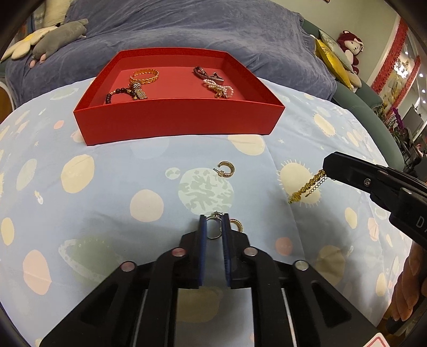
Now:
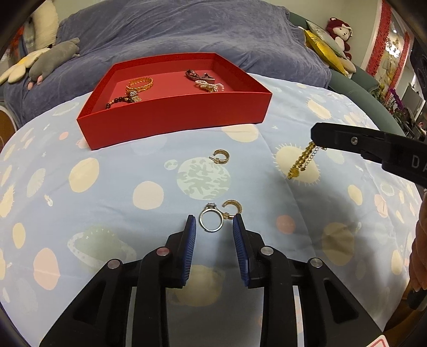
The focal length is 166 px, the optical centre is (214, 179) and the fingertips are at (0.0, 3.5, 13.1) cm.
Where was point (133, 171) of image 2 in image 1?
[131, 176]
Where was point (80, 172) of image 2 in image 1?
[73, 169]
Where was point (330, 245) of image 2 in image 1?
[323, 267]
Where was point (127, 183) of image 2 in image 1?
[124, 189]
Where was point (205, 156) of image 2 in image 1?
[209, 167]
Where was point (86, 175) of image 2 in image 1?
[80, 175]
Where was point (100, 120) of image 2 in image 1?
[98, 114]
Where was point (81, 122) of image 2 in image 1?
[78, 115]
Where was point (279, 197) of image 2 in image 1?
[280, 218]
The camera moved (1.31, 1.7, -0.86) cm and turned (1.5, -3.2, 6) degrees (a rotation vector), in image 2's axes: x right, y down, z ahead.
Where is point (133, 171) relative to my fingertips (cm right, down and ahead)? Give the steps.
Match in image 1: (131, 176)
Lens distortion: too large to triangulate
Depth ~ 15.4 cm
Right of the camera ~ -8.3 cm
Down from the camera ~ -0.8 cm
Offset = (right, down, depth) - fingertips = (-8.3, -0.8, 15.4) - (0.0, 3.5, 13.1) = (-8.3, -4.3, 2.3) cm
Would closing now pinch that exact spot? no
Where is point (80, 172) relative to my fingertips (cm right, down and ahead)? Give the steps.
Match in image 1: (73, 169)
Lens distortion: too large to triangulate
Depth ~ 14.5 cm
Right of the camera ~ -15.6 cm
Down from the camera ~ -0.9 cm
Offset = (right, down, depth) - fingertips = (-15.6, -0.9, 14.5) - (0.0, 3.5, 13.1) = (-15.6, -4.4, 1.4) cm
Would closing now pinch that exact spot? no
